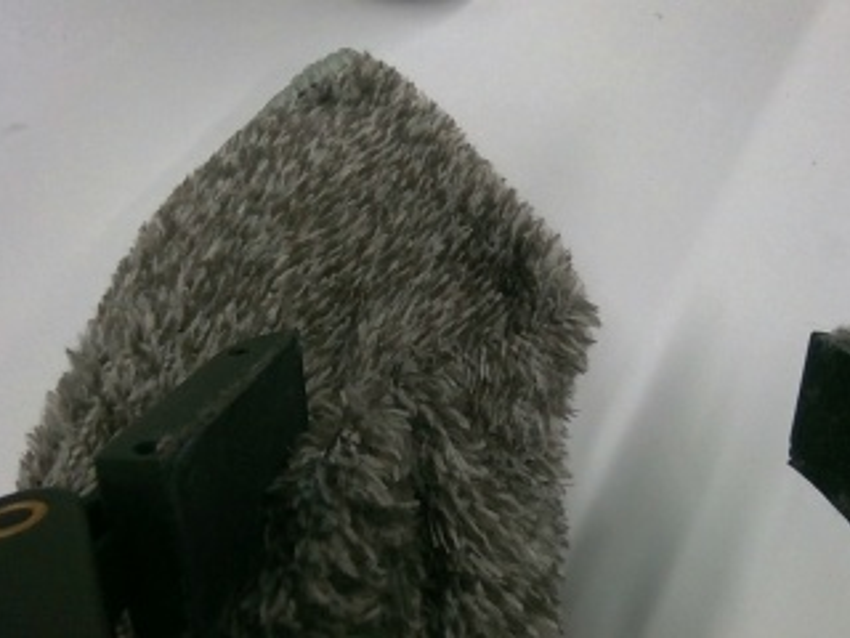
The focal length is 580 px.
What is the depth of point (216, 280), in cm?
11.2
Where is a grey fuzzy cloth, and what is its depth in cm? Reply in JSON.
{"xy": [343, 232], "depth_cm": 12.9}
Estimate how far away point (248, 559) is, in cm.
7.0
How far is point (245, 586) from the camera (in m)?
0.07
